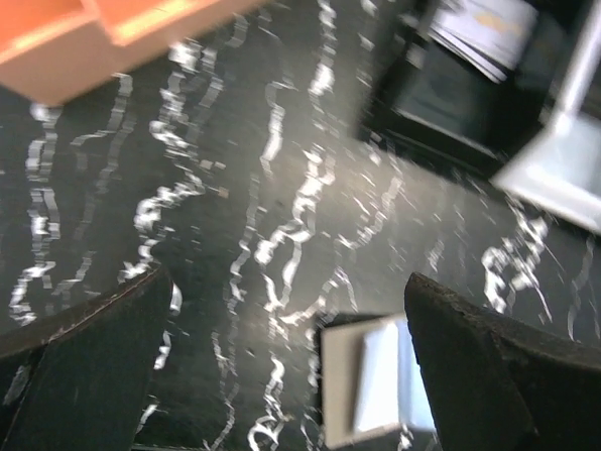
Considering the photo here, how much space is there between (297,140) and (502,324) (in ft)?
0.925

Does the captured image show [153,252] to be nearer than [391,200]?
Yes

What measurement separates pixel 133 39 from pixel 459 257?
335mm

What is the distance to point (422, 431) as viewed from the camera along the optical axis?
0.373 m

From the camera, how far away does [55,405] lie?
0.076 metres

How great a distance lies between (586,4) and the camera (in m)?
0.307

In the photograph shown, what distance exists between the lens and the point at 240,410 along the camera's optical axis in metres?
0.352

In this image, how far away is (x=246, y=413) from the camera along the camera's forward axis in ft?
1.158

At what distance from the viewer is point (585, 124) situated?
0.381m

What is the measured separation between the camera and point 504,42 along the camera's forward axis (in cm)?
36.1

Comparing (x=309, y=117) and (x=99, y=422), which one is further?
(x=309, y=117)

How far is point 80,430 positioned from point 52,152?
0.312 meters

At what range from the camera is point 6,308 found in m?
0.327

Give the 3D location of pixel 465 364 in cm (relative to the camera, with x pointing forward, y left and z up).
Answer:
(9.7, -4.1, -3.4)

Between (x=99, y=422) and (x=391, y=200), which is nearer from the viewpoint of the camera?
(x=99, y=422)

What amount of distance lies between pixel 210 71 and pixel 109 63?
81 millimetres

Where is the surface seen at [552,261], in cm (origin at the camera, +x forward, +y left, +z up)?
(38.4, -24.4, -3.5)

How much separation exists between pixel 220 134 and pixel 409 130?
0.528 feet

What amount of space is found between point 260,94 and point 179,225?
0.135m

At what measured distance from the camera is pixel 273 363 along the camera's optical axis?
1.164ft

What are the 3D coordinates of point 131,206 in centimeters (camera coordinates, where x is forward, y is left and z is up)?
(33.7, 14.6, 1.7)
